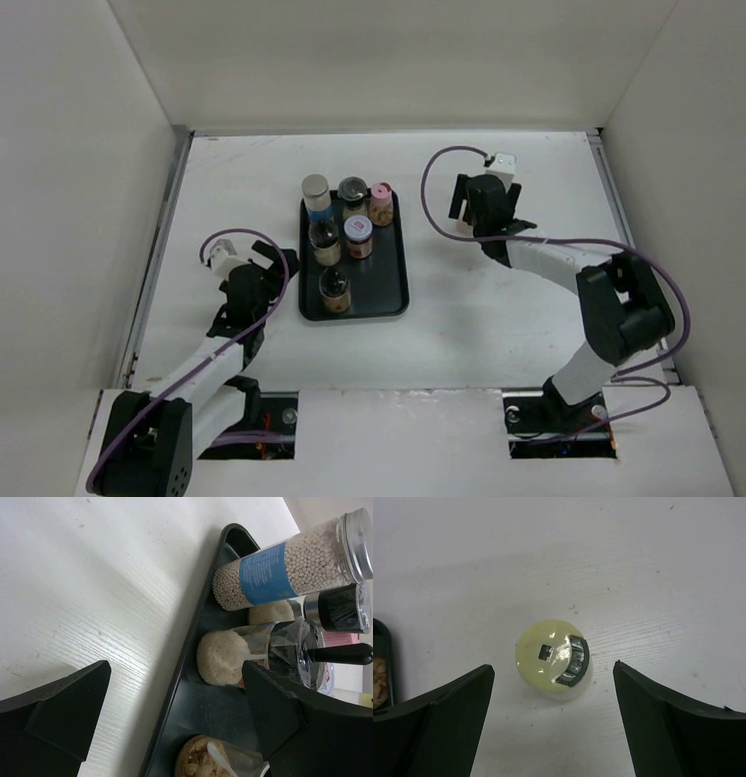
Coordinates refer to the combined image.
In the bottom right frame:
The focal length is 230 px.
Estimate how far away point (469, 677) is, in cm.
11.8
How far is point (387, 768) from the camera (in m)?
0.064
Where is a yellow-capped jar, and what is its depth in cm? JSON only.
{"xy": [548, 656], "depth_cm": 14.2}
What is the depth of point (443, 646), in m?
0.261
